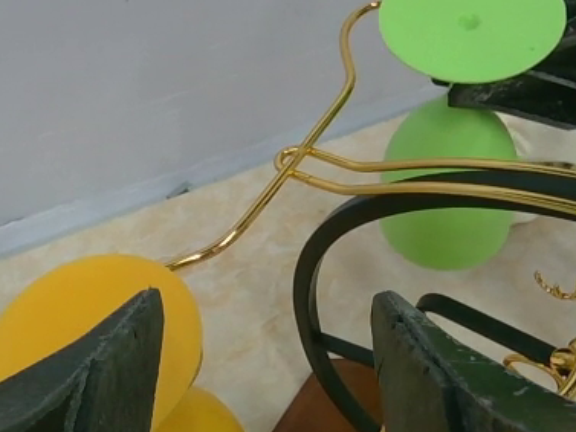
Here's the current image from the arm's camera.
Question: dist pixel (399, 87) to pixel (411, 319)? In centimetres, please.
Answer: 57.7 centimetres

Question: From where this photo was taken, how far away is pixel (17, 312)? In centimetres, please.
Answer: 20.0 centimetres

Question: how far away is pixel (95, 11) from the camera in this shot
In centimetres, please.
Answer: 46.1 centimetres

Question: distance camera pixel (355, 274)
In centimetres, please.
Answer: 51.6 centimetres

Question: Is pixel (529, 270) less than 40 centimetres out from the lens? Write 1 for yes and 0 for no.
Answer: 0

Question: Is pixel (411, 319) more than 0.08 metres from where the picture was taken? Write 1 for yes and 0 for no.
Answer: 1

